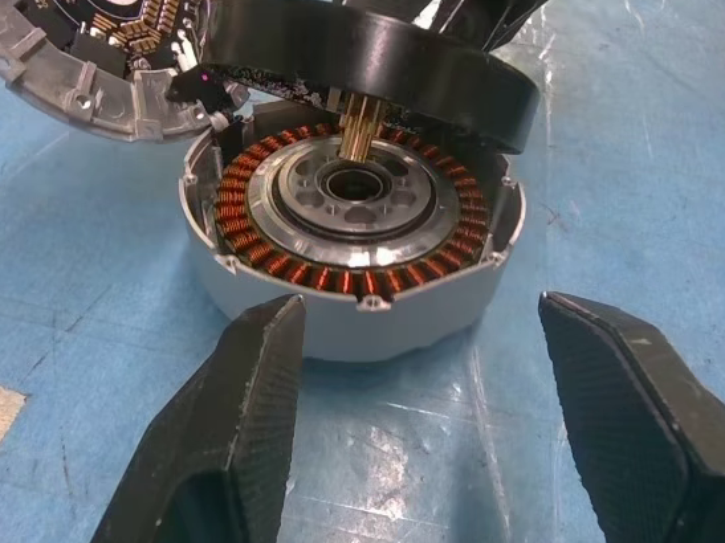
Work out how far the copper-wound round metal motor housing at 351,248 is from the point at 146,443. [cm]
7.7

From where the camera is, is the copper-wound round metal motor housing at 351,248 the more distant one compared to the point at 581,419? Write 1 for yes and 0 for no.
1

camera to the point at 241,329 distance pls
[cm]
8.1

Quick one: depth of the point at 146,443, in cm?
6.6

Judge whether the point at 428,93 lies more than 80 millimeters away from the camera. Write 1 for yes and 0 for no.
1

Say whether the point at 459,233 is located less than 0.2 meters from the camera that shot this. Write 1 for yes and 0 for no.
1

